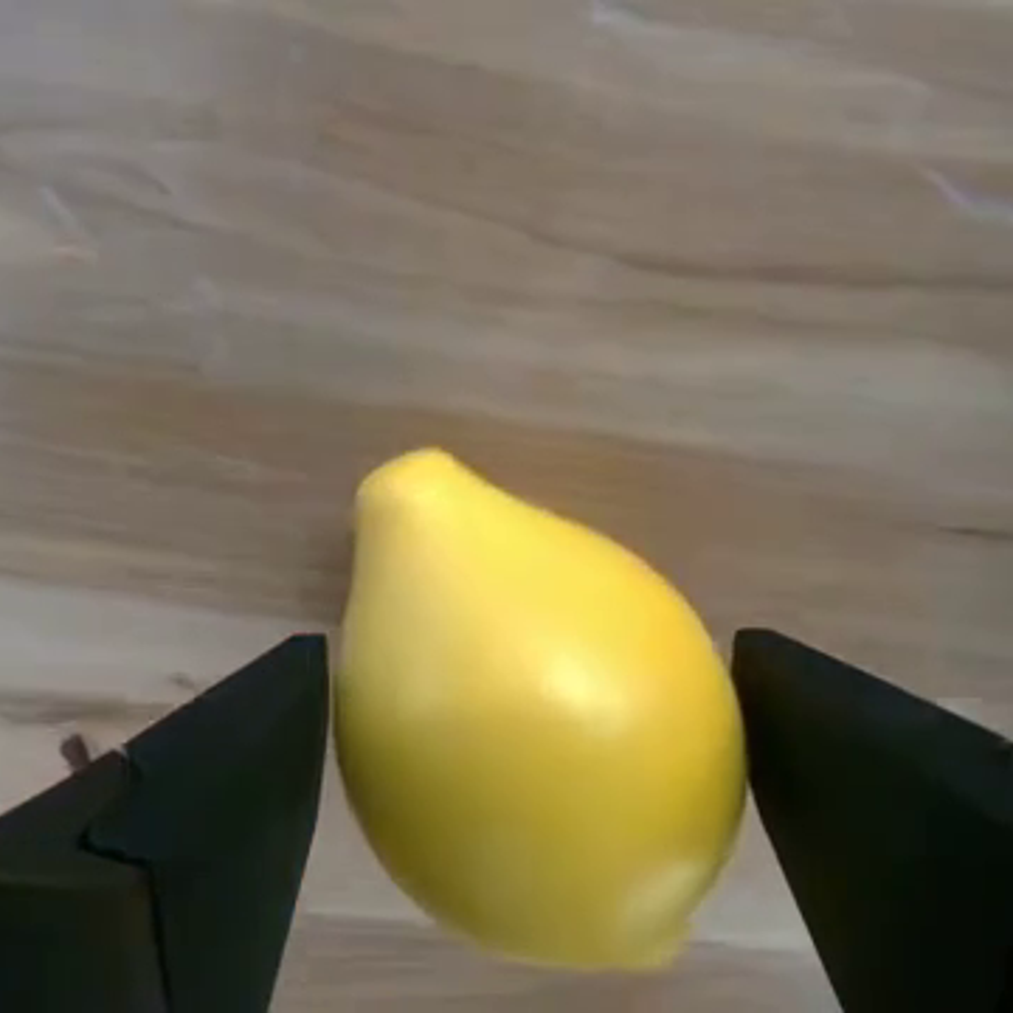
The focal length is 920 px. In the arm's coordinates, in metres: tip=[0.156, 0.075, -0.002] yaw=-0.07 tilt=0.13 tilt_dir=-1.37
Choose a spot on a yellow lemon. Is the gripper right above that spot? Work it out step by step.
Yellow lemon: pixel (530, 716)
Going straight down, the gripper lands at: (548, 660)
Error right in the picture ≈ -0.005 m
Error up in the picture ≈ 0.010 m (as if seen from straight overhead; perspective puts the point's pixel below the landing spot)
Picture right, in the arm's axes = (cos(yaw), sin(yaw)) = (cos(-0.07), sin(-0.07)) = (0.998, -0.070)
Picture up, in the arm's axes = (-sin(yaw), cos(yaw)) = (0.070, 0.998)
Move = error right × picture right + error up × picture up = -0.005 × (0.998, -0.070) + 0.010 × (0.070, 0.998) = (-0.004, 0.010) m
New position = tip + move = (0.156, 0.075) + (-0.004, 0.010) = (0.152, 0.085) m
Length of the move = √((-0.004)² + 0.010²) = 0.011 m
Lined up (within 0.02 m)? 0.011 < 0.02, so yes
